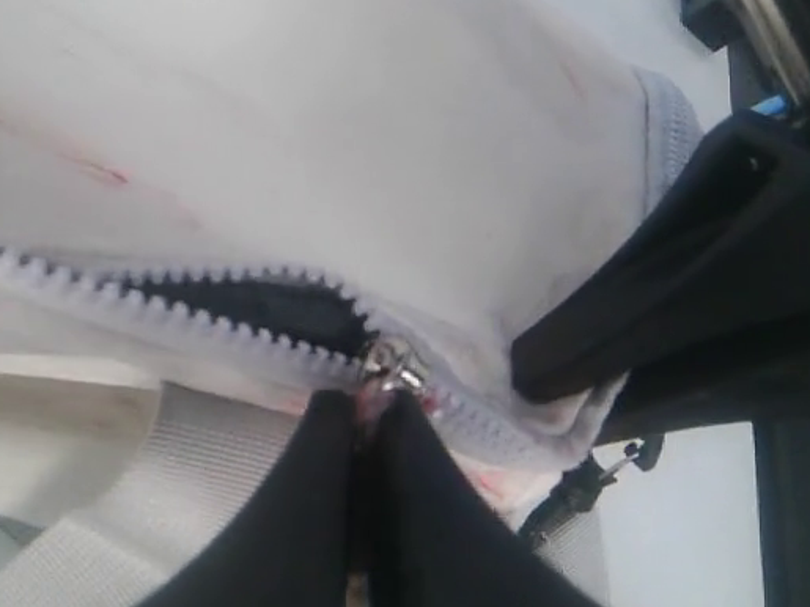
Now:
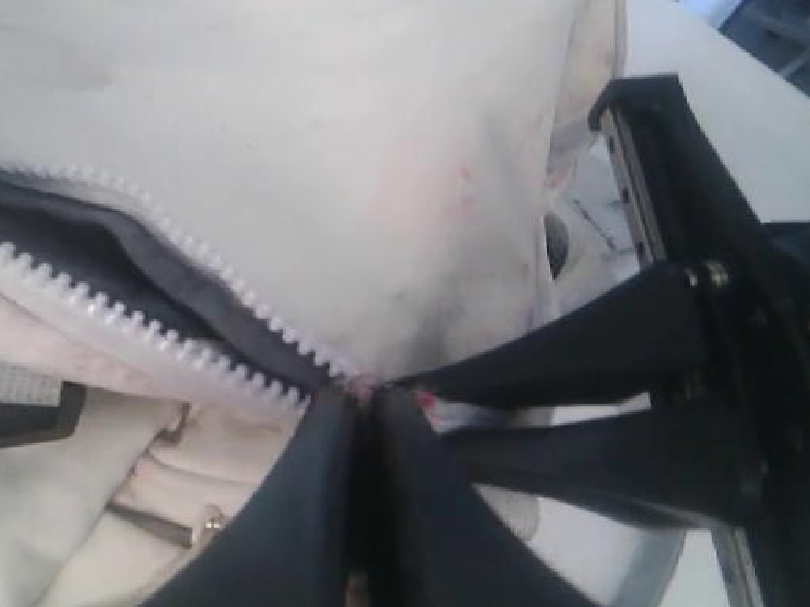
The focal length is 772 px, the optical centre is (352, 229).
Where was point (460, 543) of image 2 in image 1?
on the gripper
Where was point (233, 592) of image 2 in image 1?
on the gripper
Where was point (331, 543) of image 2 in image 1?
on the gripper
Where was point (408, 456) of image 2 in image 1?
on the gripper
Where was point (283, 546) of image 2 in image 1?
on the gripper
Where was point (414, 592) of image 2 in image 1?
on the gripper
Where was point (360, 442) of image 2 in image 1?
on the gripper
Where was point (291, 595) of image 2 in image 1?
on the gripper
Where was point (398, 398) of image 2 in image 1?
on the gripper
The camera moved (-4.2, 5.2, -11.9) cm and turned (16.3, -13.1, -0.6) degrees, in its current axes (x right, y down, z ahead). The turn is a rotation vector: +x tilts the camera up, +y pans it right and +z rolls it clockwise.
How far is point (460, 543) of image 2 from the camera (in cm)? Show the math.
Match in image 1: it moves with the camera, so can't triangulate
Depth ≈ 7.6 cm
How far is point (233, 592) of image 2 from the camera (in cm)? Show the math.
Match in image 1: it moves with the camera, so can't triangulate
Depth ≈ 6.6 cm
